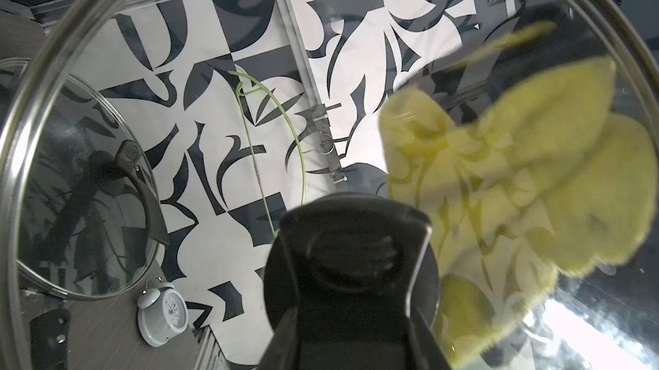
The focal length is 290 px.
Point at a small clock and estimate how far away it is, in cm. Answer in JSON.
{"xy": [162, 307], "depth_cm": 53.4}
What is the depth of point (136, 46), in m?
0.615
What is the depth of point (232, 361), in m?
0.776
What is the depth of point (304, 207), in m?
0.091
